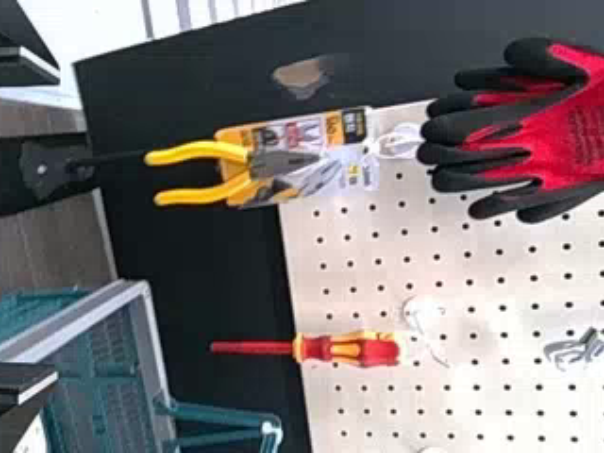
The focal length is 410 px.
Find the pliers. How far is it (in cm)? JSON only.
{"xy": [257, 165], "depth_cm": 35.6}
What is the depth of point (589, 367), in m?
0.398
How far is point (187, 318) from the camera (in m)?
0.560
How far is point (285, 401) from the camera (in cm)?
53.7
